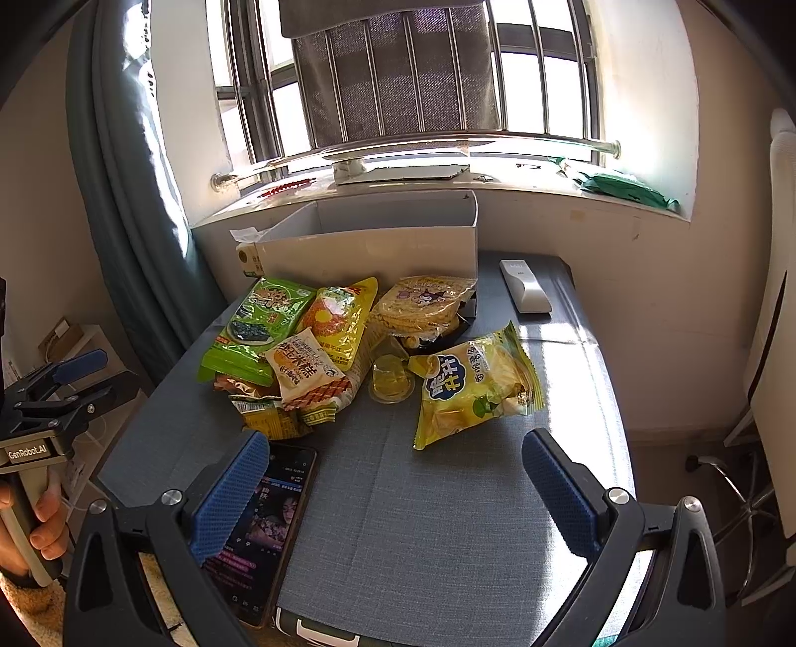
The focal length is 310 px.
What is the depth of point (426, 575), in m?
0.164
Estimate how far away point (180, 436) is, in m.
0.276
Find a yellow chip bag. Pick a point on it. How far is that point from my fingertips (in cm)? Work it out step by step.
Where the fingertips would meet: at (394, 428), depth ≈ 12.9 cm
Yellow chip bag: at (474, 385), depth ≈ 23.5 cm
Ahead = object depth − fingertip depth = 23.5 − 12.9 = 10.6 cm
Right of the fingertips ≈ 6.4 cm
Down from the fingertips ≈ -0.3 cm
Distance = √(ahead² + right² + down²) = √(10.6² + 6.4² + (-0.3)²) = 12.4 cm
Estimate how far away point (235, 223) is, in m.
0.619
